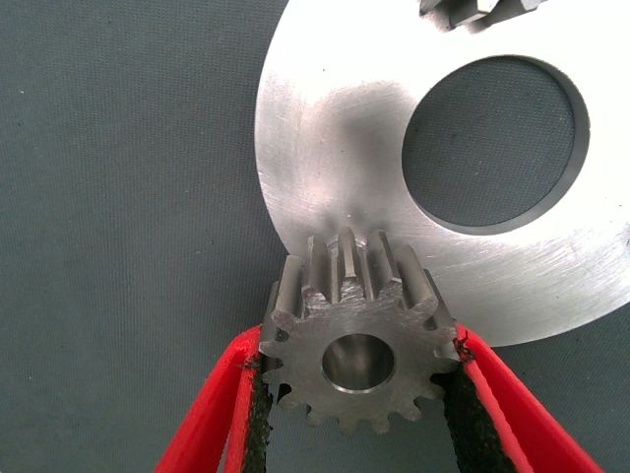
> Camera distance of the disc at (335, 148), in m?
Close to 0.11 m.
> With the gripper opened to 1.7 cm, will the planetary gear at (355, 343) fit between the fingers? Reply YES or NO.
NO
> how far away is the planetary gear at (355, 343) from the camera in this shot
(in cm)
Its depth is about 9 cm.
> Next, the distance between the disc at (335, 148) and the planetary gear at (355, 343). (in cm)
5 cm
